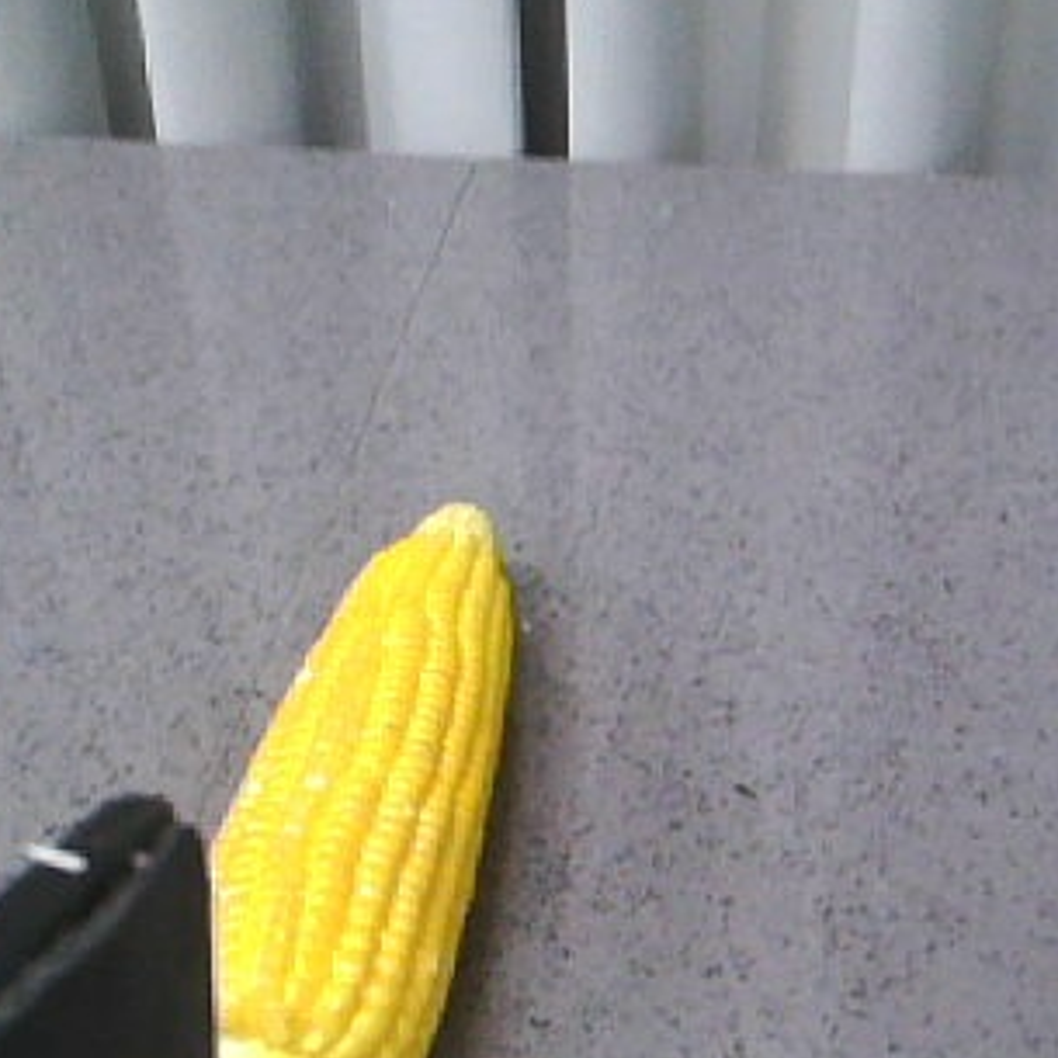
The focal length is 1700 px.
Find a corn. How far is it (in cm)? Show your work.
Location: (372, 827)
Opposite edges: (231, 807), (483, 855)
Size in the image = sqrt((483 - 231)^2 + (855 - 807)^2) = 257 px
Physical size: about 5.1 cm
Distance from the camera = focal length * physical size / size in the image = 1700 * 5.1 / 257 = 33.7 cm
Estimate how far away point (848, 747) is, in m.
0.413
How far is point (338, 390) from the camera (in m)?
0.550
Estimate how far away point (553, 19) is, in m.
0.694
